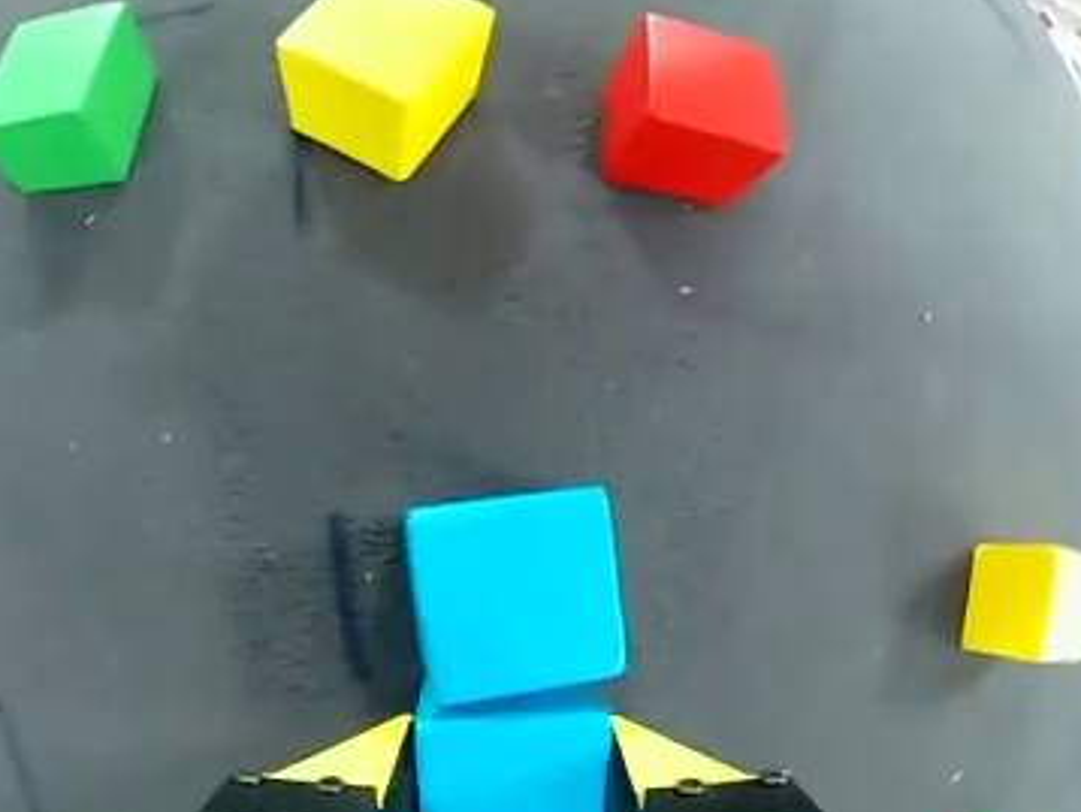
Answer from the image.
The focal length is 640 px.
Query: checking depth order, the yellow cube located at (1034,593) or the green cube located at (73,79) nearer the camera?
Result: the green cube
Query: Is the breadth of the blue cube located at (517,575) smaller than 6.6 centimetres? Return a boolean.
Result: true
Query: Straight-line distance, the blue cube located at (517,575) to the red cube located at (692,107)?
Result: 9.3 centimetres
